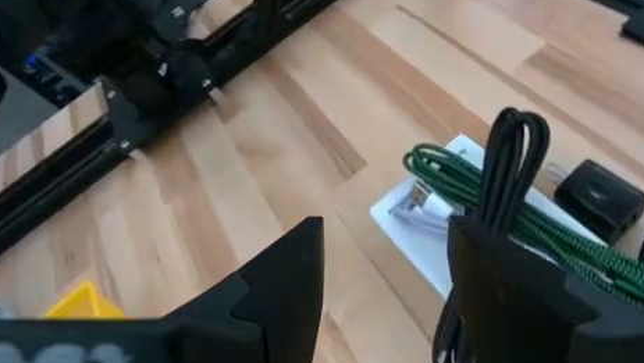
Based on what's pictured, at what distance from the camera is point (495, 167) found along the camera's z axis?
0.233m

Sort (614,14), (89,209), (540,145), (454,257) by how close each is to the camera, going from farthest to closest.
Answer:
(89,209) → (614,14) → (540,145) → (454,257)

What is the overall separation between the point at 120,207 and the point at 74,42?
167 millimetres

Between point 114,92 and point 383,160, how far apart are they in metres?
0.364

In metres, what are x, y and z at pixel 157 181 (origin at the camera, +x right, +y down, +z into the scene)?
(-0.167, -0.001, 0.471)

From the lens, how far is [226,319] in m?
0.062

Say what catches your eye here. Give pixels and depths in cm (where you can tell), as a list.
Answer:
- green braided cable (534, 235)
- white card (422, 242): 27.8 cm
- black adapter (601, 196): 24.6 cm

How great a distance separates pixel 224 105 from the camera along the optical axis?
493mm

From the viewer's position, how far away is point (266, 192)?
401 mm

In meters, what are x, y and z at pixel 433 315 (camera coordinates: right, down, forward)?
(0.071, 0.085, 0.287)

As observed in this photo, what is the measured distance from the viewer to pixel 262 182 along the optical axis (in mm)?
409

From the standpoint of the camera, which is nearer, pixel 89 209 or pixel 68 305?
pixel 68 305

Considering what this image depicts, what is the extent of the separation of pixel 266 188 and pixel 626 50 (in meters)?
0.309

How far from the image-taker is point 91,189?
20.19 inches

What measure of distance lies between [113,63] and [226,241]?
0.209 metres

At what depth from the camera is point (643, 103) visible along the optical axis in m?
0.295

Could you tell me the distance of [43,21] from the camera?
0.768 feet

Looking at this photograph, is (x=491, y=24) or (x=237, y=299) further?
(x=491, y=24)
